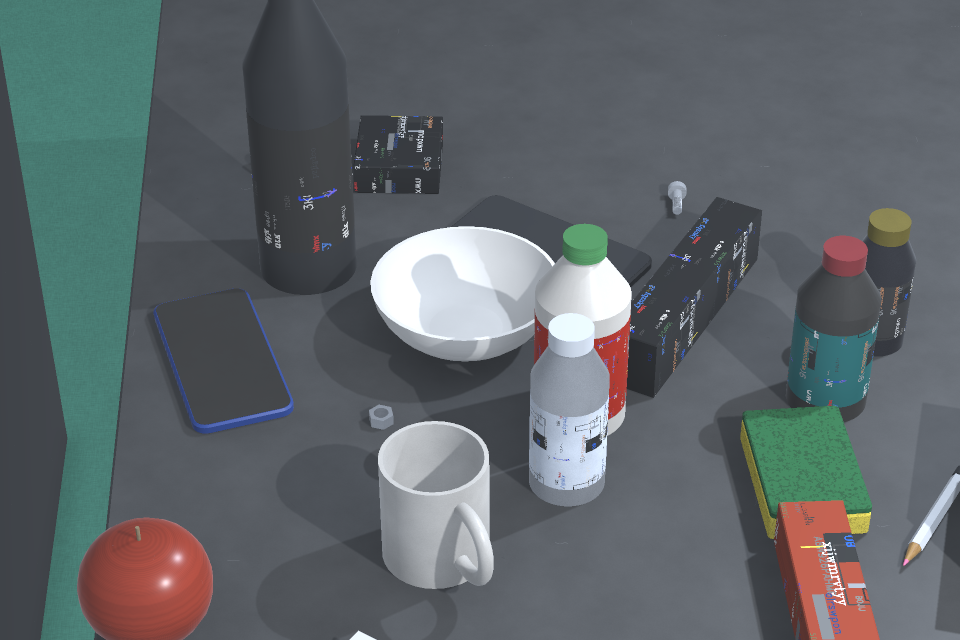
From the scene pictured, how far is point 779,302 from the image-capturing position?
1559mm

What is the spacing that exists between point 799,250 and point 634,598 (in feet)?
1.349

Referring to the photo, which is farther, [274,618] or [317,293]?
[317,293]

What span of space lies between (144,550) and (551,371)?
0.286m

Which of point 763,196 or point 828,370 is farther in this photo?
point 763,196

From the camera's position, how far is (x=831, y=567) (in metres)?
1.282

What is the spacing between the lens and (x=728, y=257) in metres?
1.530

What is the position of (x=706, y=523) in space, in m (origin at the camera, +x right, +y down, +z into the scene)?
(0.153, 0.137, 1.368)

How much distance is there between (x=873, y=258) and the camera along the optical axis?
146.2cm

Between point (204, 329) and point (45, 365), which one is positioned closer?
point (204, 329)

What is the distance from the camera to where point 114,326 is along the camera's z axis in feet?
9.452

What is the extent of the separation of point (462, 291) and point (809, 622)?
17.13 inches

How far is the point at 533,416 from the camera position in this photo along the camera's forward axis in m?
1.352

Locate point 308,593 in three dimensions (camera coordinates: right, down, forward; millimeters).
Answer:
(-111, 178, 1317)

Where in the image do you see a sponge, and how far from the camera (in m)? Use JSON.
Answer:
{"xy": [803, 462], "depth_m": 1.377}

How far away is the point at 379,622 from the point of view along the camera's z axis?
4.255 feet

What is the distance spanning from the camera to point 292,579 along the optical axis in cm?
132.7

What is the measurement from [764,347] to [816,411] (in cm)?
10.9
